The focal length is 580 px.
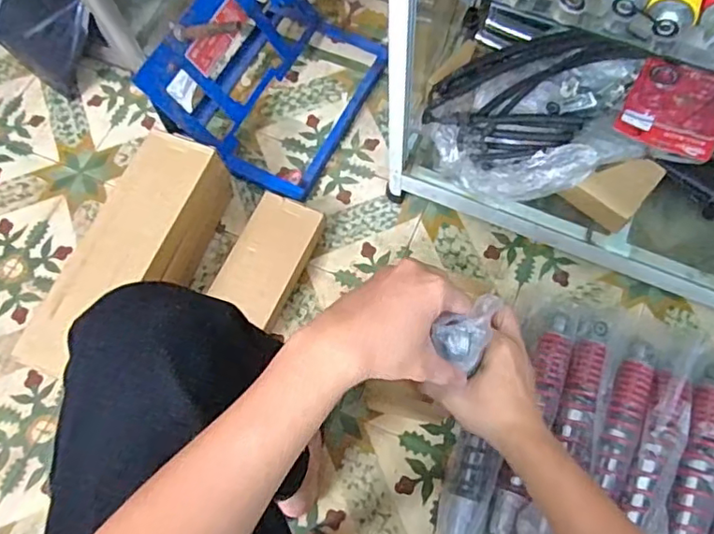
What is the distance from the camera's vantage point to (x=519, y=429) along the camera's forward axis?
46.8 cm

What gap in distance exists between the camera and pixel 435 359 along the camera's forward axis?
17.43 inches

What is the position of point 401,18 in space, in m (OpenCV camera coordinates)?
(0.048, -0.265, 0.608)

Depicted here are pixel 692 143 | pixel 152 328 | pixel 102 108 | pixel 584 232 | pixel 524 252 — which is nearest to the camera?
pixel 152 328

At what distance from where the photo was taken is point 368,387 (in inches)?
36.40

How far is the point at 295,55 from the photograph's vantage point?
1085 millimetres

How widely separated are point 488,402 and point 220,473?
0.752 ft

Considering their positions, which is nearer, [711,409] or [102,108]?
[711,409]

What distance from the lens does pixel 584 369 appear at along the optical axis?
861mm

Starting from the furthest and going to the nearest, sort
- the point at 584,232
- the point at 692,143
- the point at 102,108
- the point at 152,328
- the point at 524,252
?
1. the point at 102,108
2. the point at 524,252
3. the point at 584,232
4. the point at 692,143
5. the point at 152,328

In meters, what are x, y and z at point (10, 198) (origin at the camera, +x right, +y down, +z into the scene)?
(-0.593, -0.119, 1.041)

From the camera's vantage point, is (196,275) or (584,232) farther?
(196,275)

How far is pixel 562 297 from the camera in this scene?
0.915 meters

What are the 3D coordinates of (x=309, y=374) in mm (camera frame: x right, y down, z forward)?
(-31, 71, 392)

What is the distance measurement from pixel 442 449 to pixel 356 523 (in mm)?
160

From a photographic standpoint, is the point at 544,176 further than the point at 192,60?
No

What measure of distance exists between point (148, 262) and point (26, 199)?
1.192ft

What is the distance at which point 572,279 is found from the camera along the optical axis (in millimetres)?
951

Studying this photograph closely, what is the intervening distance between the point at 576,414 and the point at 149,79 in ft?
2.665

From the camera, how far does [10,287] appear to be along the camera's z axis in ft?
3.270

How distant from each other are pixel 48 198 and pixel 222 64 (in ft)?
1.282

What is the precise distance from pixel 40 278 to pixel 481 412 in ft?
2.652

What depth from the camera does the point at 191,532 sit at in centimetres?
35.8
